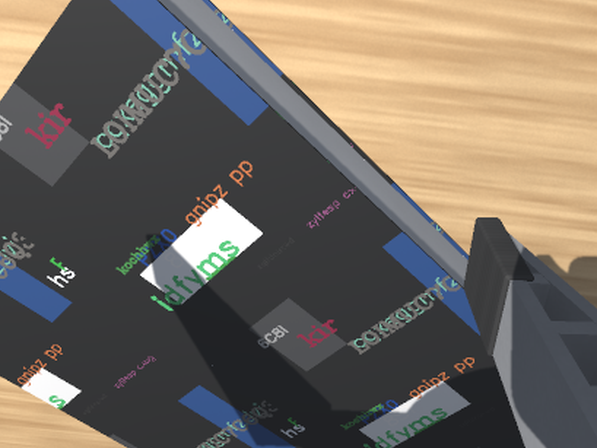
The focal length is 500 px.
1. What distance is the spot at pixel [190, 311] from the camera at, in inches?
6.7 in.
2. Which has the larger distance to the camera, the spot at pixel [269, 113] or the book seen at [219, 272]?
The book seen at [219, 272].
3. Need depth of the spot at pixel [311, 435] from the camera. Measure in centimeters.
20.0 cm.
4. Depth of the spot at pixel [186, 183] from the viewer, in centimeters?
14.5 cm.
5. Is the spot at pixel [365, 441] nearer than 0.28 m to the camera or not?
Yes.
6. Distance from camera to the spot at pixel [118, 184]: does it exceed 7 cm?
Yes.
